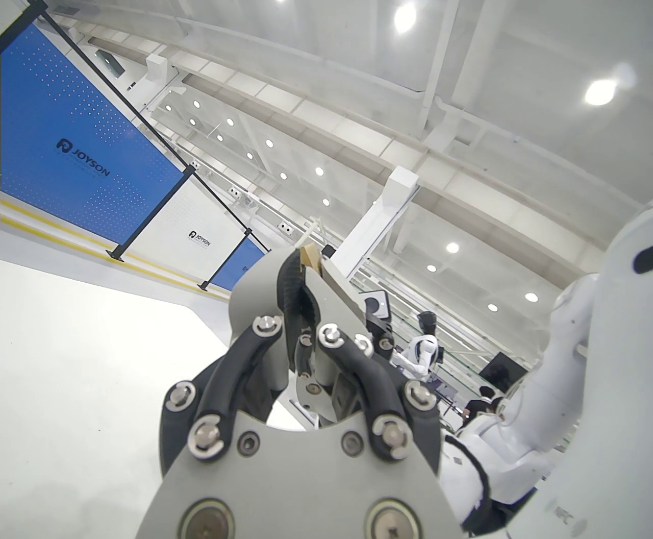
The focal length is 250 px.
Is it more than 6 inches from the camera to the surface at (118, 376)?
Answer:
Yes.
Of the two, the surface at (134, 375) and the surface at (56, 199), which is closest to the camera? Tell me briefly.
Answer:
The surface at (134, 375) is the nearer one.
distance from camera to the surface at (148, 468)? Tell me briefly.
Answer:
10.1 inches or so.
